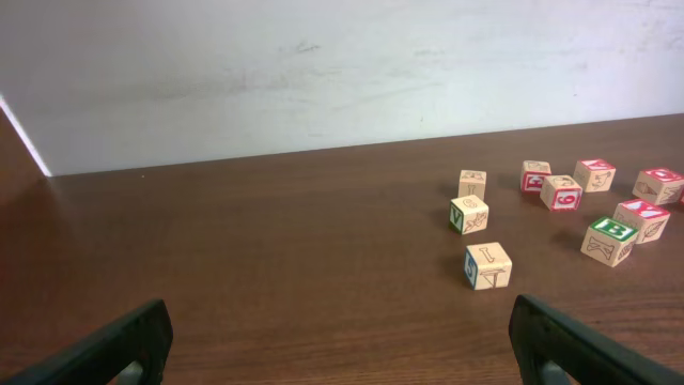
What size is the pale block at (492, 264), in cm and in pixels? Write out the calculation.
Physical size ≈ 4.2 cm
Endpoints: (464, 268), (510, 263)
Apparent size = sqrt((510 - 464)^2 + (268 - 263)^2) = 46 px
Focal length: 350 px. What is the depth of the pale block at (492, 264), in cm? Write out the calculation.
Depth = focal length * physical size / apparent size = 350 * 4.2 / 46 = 32.0 cm
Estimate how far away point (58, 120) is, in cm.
61.3
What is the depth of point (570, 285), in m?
0.317
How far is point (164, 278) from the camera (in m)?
0.383
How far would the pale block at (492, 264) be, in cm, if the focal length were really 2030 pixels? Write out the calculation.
Depth = focal length * physical size / apparent size = 2030 * 4.2 / 46 = 185.3 cm
